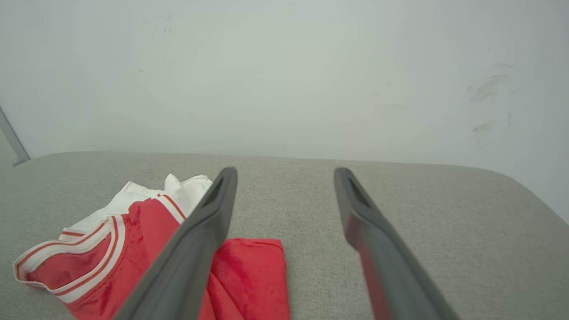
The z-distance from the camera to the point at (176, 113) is 0.682 m.
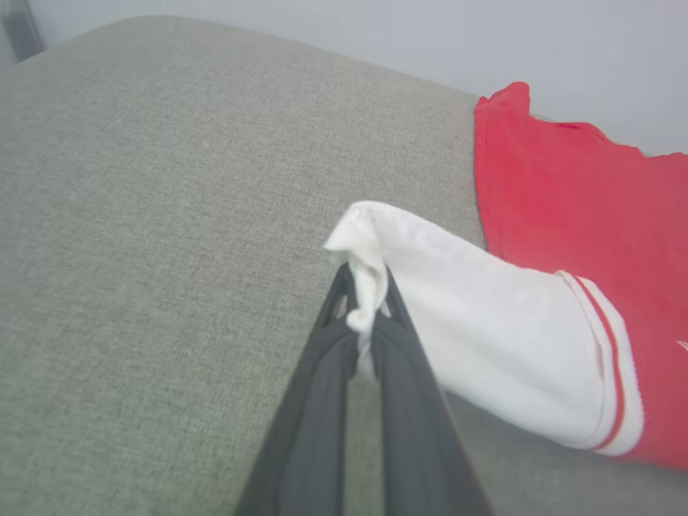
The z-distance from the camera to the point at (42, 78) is 0.274 m.
